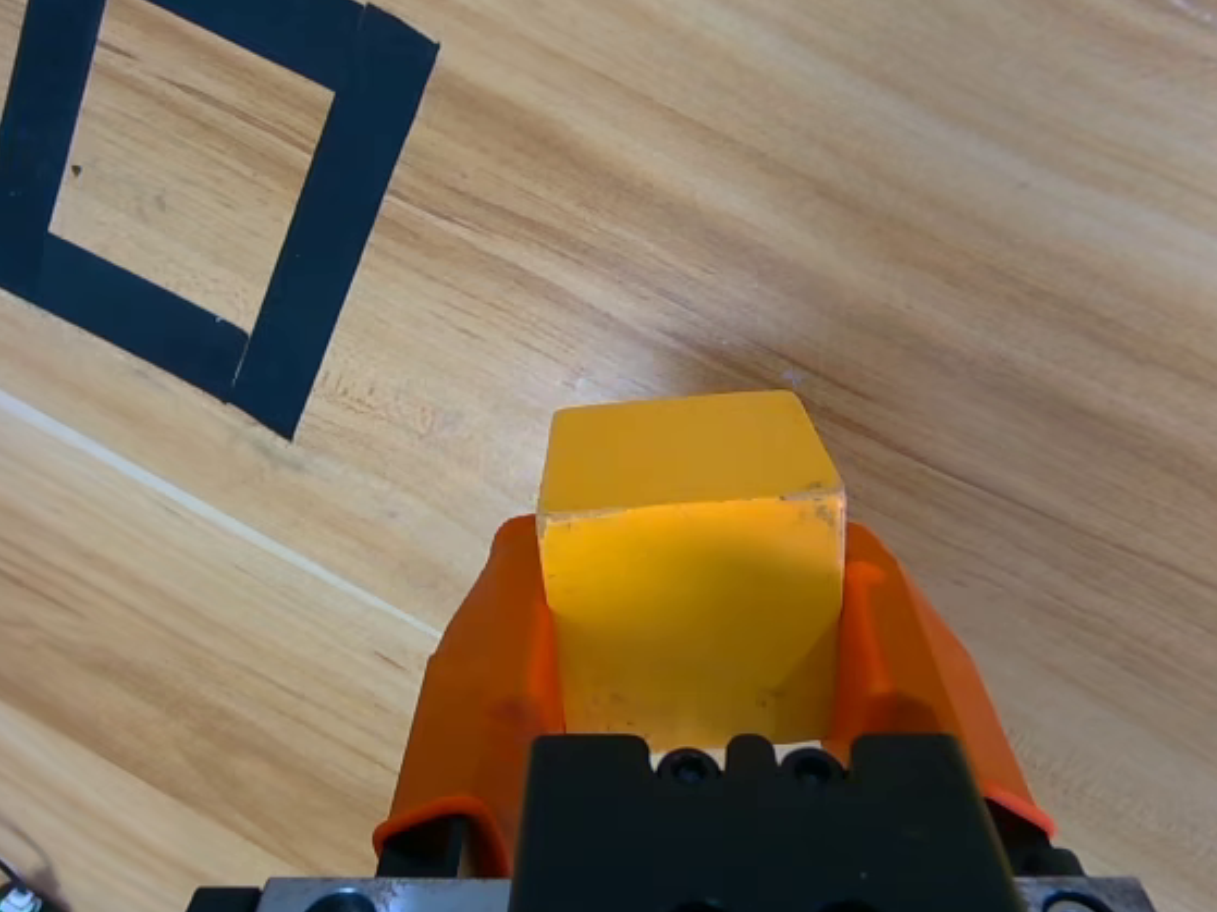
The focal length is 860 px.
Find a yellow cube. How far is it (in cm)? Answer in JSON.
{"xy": [689, 514], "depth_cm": 11.0}
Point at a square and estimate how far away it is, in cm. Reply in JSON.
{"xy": [340, 42], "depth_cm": 19.5}
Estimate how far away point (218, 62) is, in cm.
20.1
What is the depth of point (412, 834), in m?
0.088
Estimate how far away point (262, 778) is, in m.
0.244
